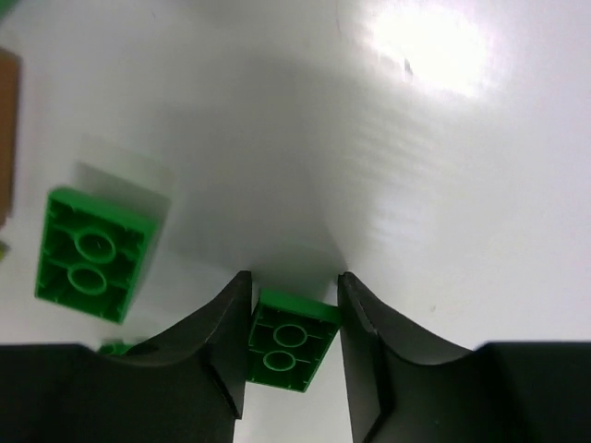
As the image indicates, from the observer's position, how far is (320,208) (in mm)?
135

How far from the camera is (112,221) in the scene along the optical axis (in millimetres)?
119

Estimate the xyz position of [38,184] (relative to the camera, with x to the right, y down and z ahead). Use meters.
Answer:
(-0.096, -0.015, 0.131)

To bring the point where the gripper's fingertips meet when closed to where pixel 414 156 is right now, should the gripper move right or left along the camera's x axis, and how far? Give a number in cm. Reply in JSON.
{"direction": "right", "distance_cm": 4.1}

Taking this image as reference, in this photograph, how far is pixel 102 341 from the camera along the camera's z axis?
0.576 ft

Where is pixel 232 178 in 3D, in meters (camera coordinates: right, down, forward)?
(-0.025, -0.017, 0.129)

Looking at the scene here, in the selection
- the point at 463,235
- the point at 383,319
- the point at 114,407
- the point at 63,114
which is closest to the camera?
the point at 114,407

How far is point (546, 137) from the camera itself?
12.0 centimetres

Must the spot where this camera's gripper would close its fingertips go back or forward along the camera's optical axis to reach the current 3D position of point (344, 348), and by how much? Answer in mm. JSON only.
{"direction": "back", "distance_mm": 27}

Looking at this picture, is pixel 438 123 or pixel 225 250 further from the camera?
pixel 225 250

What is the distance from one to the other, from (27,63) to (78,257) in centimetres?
6.3

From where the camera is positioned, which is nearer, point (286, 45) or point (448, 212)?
point (286, 45)

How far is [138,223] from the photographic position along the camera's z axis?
0.115 metres

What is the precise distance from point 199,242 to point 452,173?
0.098 metres

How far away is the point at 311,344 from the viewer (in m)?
0.147

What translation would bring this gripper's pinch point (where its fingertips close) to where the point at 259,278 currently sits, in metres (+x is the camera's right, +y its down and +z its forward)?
(-0.015, 0.000, 0.004)

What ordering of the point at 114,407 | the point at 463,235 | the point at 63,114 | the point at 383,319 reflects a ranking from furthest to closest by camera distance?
the point at 463,235, the point at 63,114, the point at 383,319, the point at 114,407

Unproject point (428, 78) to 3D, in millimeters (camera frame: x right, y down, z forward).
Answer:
(39, -45, 111)

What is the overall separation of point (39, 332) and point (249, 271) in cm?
11.4

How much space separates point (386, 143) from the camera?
122 mm

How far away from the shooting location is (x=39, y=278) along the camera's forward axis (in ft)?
0.410

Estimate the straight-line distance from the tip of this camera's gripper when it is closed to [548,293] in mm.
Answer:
111

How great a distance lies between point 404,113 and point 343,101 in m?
0.020

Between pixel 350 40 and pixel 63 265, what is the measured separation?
120 mm

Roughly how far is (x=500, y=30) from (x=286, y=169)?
0.076m

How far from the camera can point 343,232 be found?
0.461 feet
